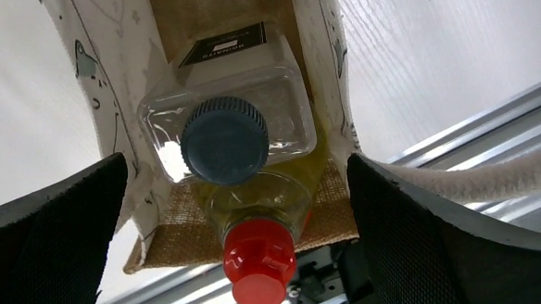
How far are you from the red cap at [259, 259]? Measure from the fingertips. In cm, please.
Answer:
Roughly 4.0 centimetres
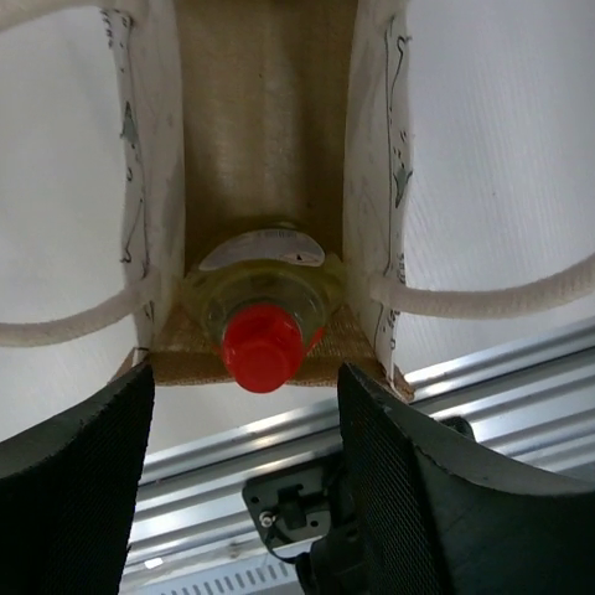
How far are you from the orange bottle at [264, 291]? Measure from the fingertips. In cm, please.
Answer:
Roughly 6.7 centimetres
